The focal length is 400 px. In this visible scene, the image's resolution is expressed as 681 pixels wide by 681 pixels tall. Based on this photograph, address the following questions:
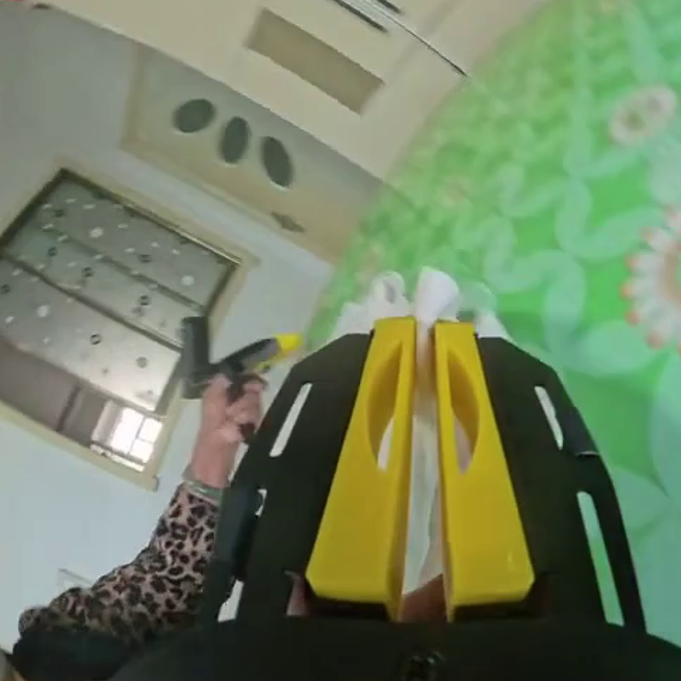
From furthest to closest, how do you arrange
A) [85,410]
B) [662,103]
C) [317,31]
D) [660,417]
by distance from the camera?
[85,410]
[317,31]
[662,103]
[660,417]

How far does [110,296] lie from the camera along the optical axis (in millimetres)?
1758

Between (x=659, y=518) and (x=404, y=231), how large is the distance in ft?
1.480

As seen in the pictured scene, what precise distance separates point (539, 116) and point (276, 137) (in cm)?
157.0

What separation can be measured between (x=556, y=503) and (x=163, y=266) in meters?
2.099

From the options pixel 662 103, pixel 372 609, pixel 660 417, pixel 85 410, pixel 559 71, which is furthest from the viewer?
pixel 85 410

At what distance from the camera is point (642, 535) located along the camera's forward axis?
0.100 metres

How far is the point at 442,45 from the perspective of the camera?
2.479 ft

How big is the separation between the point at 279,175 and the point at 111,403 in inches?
49.45

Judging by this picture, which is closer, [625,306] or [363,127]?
[625,306]

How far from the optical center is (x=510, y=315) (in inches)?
9.00

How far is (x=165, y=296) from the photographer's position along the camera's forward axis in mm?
1861

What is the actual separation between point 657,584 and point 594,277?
15.0cm

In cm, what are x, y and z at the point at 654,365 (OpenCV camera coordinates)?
(12.4, 0.7, 12.4)

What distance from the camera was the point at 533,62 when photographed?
38.6 cm

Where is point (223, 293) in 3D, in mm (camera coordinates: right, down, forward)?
(-588, -236, 1961)

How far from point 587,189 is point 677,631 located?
9.46 inches

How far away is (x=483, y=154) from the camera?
0.388 m

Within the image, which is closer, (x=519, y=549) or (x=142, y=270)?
(x=519, y=549)

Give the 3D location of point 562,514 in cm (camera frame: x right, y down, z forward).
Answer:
(4.0, 3.2, 6.0)

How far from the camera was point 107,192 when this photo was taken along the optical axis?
187.4cm

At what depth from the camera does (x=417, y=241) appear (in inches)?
17.32

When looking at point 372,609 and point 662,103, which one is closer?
point 372,609
